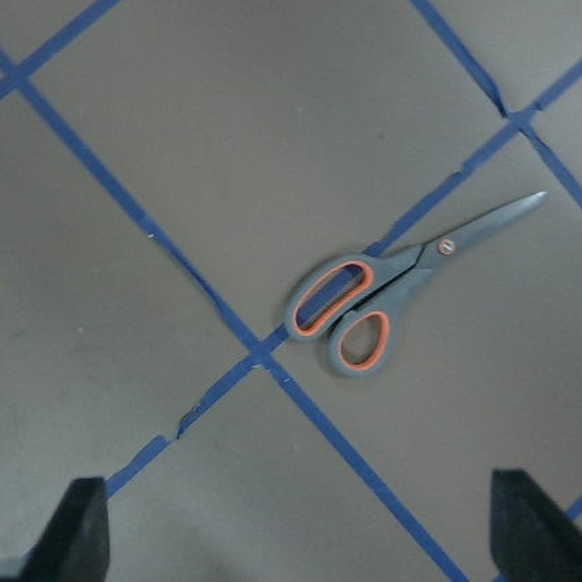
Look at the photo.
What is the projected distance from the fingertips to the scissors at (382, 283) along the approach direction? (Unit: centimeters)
26.3
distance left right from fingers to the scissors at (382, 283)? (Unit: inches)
right by 3.0
